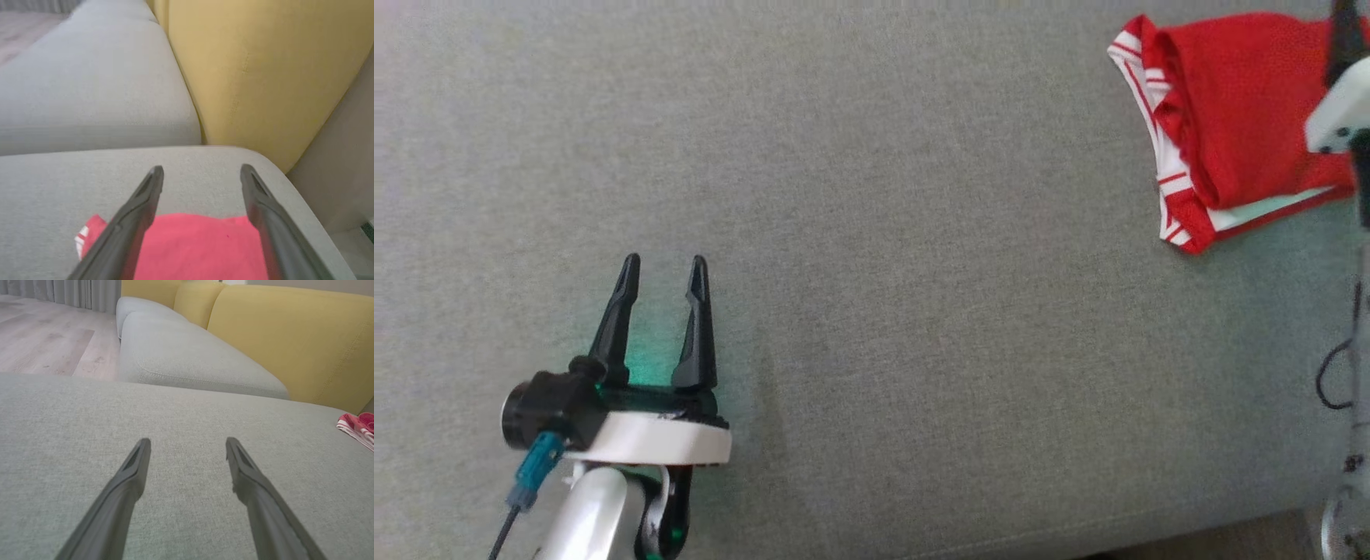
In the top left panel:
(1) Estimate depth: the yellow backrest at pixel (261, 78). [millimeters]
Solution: approximately 376 millimeters
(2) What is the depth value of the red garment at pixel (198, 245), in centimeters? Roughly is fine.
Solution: approximately 17 centimeters
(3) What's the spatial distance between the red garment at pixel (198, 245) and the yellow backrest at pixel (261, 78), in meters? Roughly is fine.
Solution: approximately 0.33 meters
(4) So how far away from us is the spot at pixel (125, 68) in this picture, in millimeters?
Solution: approximately 589 millimeters
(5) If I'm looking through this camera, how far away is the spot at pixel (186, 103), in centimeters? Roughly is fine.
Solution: approximately 53 centimeters
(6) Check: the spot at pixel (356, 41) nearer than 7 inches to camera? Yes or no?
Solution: no
